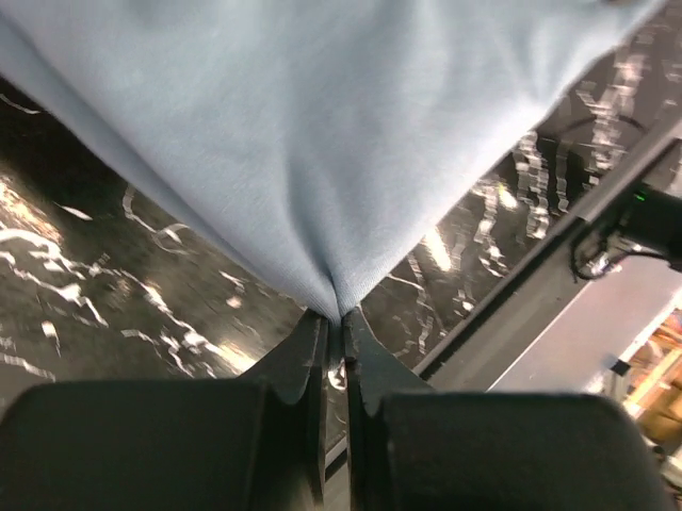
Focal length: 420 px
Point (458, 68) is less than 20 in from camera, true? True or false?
true
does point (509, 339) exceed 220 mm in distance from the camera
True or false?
true
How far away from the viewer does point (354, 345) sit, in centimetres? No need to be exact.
It's 10 cm away.
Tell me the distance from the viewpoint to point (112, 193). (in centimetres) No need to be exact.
Around 18 cm.
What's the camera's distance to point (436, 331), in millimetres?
That's 386 mm.
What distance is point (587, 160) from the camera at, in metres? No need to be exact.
Estimated at 0.40 m.
